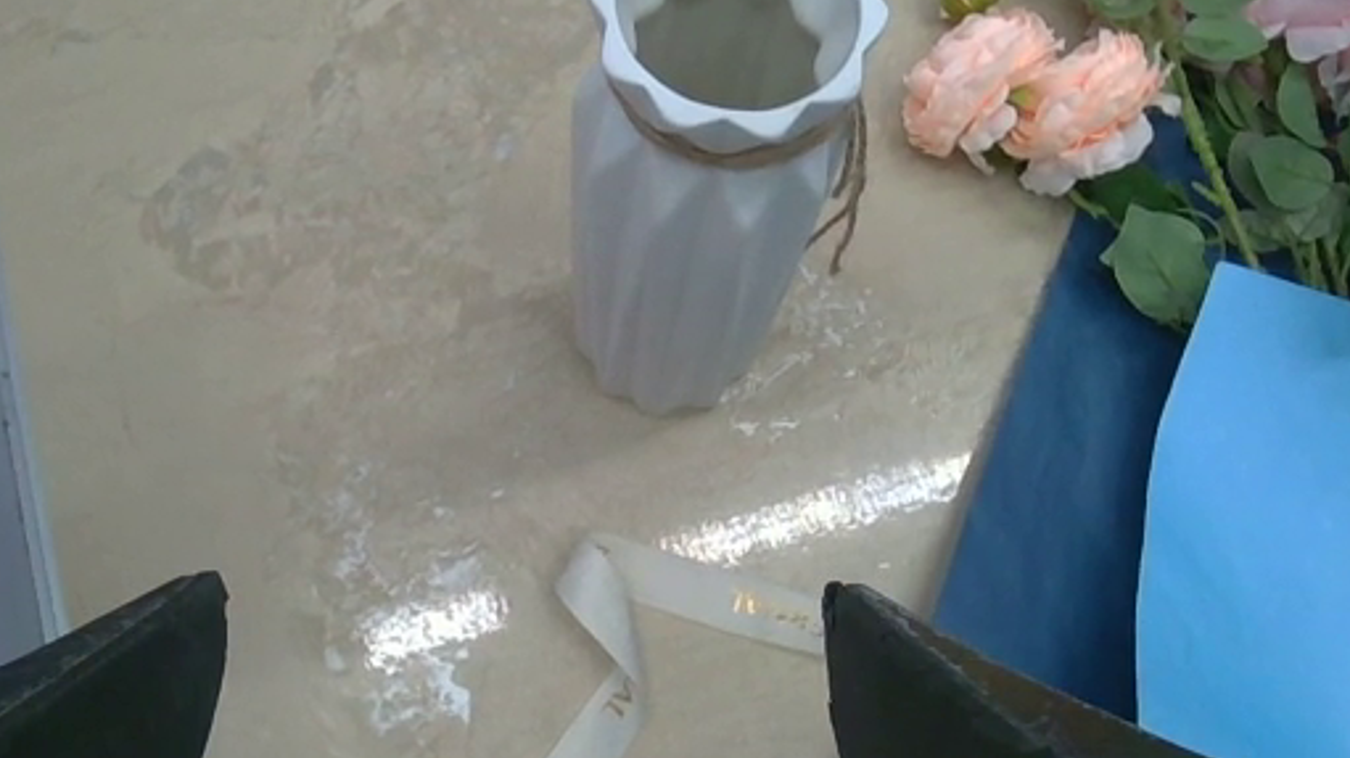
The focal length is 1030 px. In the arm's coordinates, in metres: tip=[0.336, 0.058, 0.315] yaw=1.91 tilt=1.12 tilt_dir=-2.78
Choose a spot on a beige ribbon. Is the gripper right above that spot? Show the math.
Beige ribbon: at (616, 574)
Where the gripper would land: (588, 679)
Error right in the image ≈ 0.012 m
Error up in the image ≈ 0.043 m
Image right, in the arm's axes = (cos(yaw), sin(yaw)) = (cos(1.91), sin(1.91)) = (-0.333, 0.943)
Image up, in the arm's axes = (-sin(yaw), cos(yaw)) = (-0.943, -0.333)
Move = error right × image right + error up × image up = 0.012 × (-0.333, 0.943) + 0.043 × (-0.943, -0.333) = (-0.045, -0.003) m
Goal = tip + move = (0.336, 0.058) + (-0.045, -0.003) = (0.291, 0.055) m
Length of the move = √((-0.045)² + (-0.003)²) = 0.045 m
Lined up (within 0.02 m)? 0.045 ≥ 0.02, so no
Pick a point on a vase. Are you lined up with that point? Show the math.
Vase: at (738, 11)
Where the gripper would land: (588, 679)
Error right in the image ≈ 0.048 m
Error up in the image ≈ 0.166 m
Image right, in the arm's axes = (cos(yaw), sin(yaw)) = (cos(1.91), sin(1.91)) = (-0.333, 0.943)
Image up, in the arm's axes = (-sin(yaw), cos(yaw)) = (-0.943, -0.333)
Move = error right × image right + error up × image up = 0.048 × (-0.333, 0.943) + 0.166 × (-0.943, -0.333) = (-0.173, -0.010) m
Goal = tip + move = (0.336, 0.058) + (-0.173, -0.010) = (0.163, 0.048) m
Length of the move = √((-0.173)² + (-0.010)²) = 0.173 m
Lined up (within 0.02 m)? 0.173 ≥ 0.02, so no
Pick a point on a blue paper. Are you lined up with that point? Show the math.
Blue paper: at (1274, 555)
Where the gripper would land: (588, 679)
Error right in the image ≈ 0.280 m
Error up in the image ≈ 0.046 m
Image right, in the arm's axes = (cos(yaw), sin(yaw)) = (cos(1.91), sin(1.91)) = (-0.333, 0.943)
Image up, in the arm's axes = (-sin(yaw), cos(yaw)) = (-0.943, -0.333)
Move = error right × image right + error up × image up = 0.280 × (-0.333, 0.943) + 0.046 × (-0.943, -0.333) = (-0.137, 0.249) m
Goal = tip + move = (0.336, 0.058) + (-0.137, 0.249) = (0.199, 0.307) m
Length of the move = √((-0.137)² + 0.249²) = 0.284 m
Lined up (within 0.02 m)? 0.284 ≥ 0.02, so no
